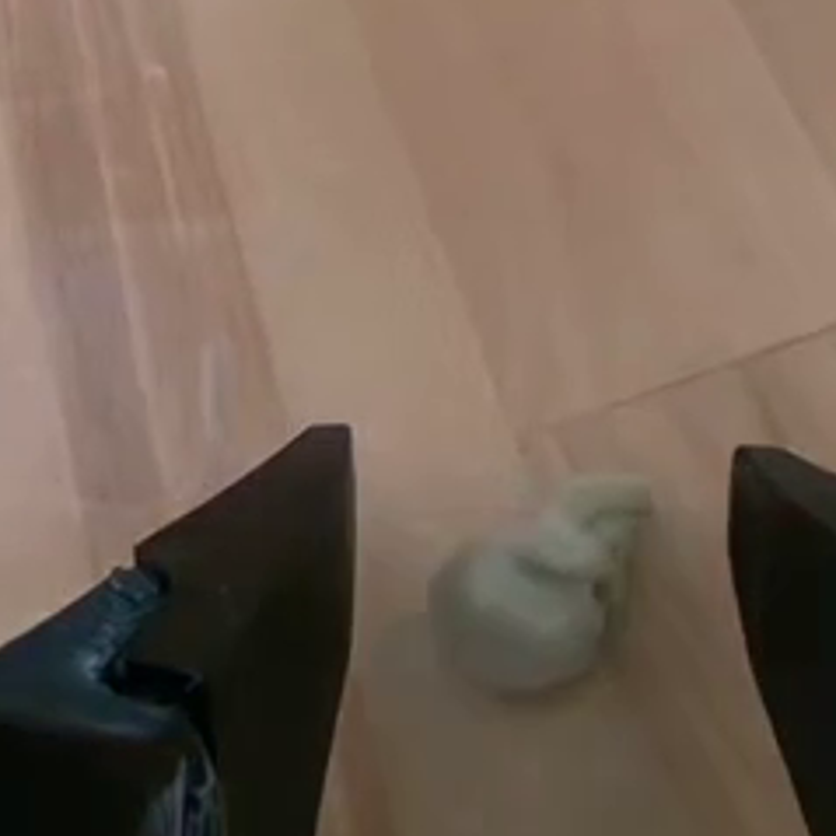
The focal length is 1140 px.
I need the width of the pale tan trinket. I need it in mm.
17 mm.

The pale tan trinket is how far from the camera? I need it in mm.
114 mm.

